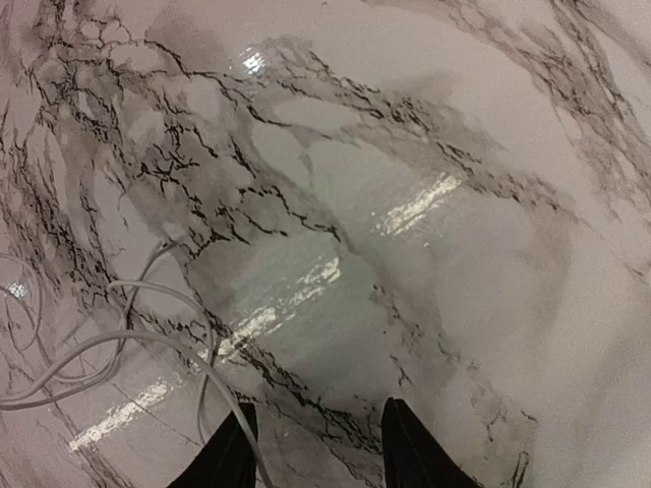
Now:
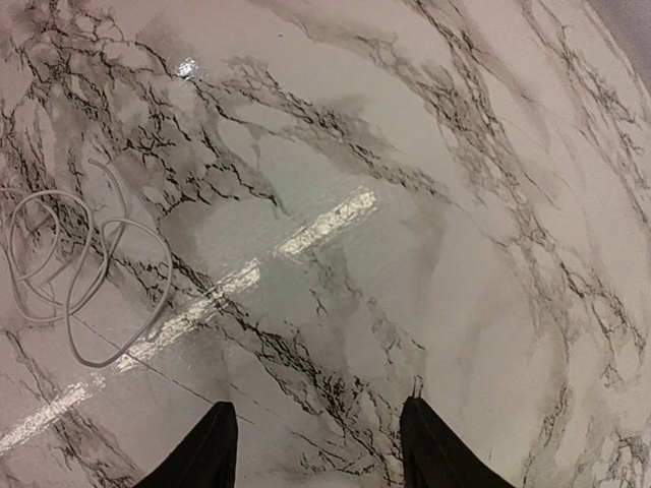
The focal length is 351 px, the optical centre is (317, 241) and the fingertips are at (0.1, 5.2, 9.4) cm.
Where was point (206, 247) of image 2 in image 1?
[248, 302]
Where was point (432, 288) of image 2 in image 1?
[552, 341]
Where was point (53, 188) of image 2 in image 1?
[67, 228]
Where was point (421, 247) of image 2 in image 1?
[541, 288]
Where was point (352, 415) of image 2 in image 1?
out of view
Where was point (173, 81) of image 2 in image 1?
[191, 81]
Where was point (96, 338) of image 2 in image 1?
[129, 402]
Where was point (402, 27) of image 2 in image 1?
out of view
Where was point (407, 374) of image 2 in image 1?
[510, 452]
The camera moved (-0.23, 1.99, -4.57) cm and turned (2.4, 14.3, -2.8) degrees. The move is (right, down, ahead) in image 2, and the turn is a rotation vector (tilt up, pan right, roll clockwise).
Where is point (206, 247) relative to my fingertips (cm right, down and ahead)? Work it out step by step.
Same point in image 1: (248, 302)
Lens distortion: small
Without the rotation = (248, 302) rotated by (-2.4, -14.3, 2.8) degrees = (145, 317)
Parallax in y = 317 − 247 = 70 px
Pixels from centre = 317 − 241 = 76 px
Depth = (focal length × move down − pixels from centre × move ahead) ÷ parallax = (351 × 1.99 − 76 × (-4.57)) ÷ 70 = (698.49 − (-347.32)) ÷ 70 = 1045.81 ÷ 70 = 14.9 cm
Right of the camera = (x − centre x) × depth ÷ focal length = (206 − 317) × 14.9 ÷ 351 = -4.7 cm
Down from the camera = (y − centre y) × depth ÷ focal length = (247 − 241) × 14.9 ÷ 351 = 0.3 cm
From the fingertips = (right, down, depth) − fingertips = (-4.7, 0.3, 14.9) − (0.1, 5.2, 9.4) = (-4.8, -4.9, 5.5) cm
If I closed now, would that point be between the fingertips? no
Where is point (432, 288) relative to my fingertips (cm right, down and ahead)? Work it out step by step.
Same point in image 1: (552, 341)
Lens distortion: too large to triangulate
Depth ≈ 15.8 cm
Right of the camera ≈ 5.4 cm
Down from the camera ≈ 2.2 cm
From the fingertips = (right, down, depth) − fingertips = (5.4, 2.2, 15.8) − (0.1, 5.2, 9.4) = (5.3, -3.0, 6.4) cm
If I closed now, would that point be between the fingertips? no
